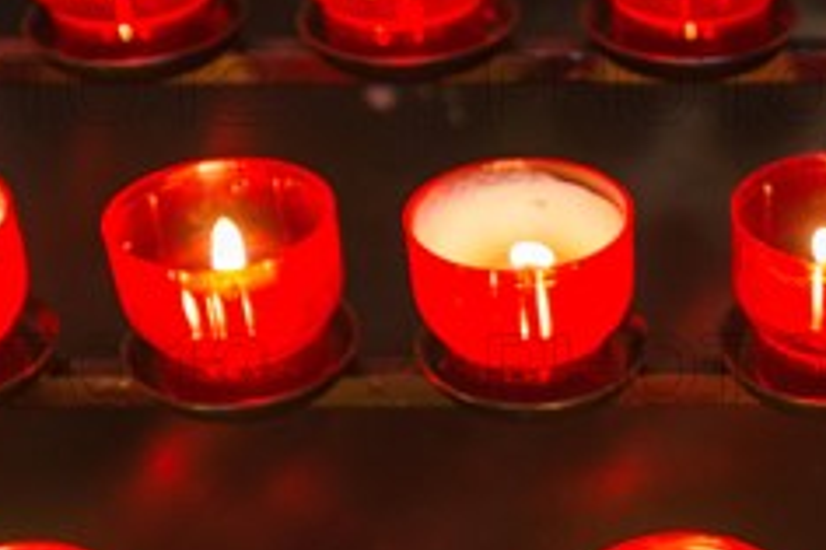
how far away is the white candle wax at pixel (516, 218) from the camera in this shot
30.5 in from the camera.

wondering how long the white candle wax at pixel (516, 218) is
Probably 2.0 in.

